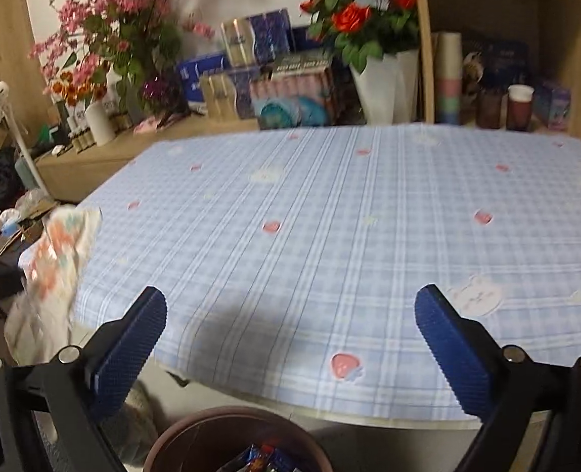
d(the surface at x=174, y=41, the surface at x=203, y=436) = 123 centimeters.
depth at the surface at x=142, y=154 = 82 centimeters.
the surface at x=203, y=436 range from camera = 40 centimeters.
distance from camera to the surface at x=459, y=198 = 41 centimeters.
camera depth of the surface at x=377, y=191 = 46 centimeters.
sensor-to-surface at x=91, y=132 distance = 120 centimeters.
the surface at x=91, y=132 to the surface at x=459, y=198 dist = 150 centimeters.
measured depth of the surface at x=174, y=41 = 96 centimeters.
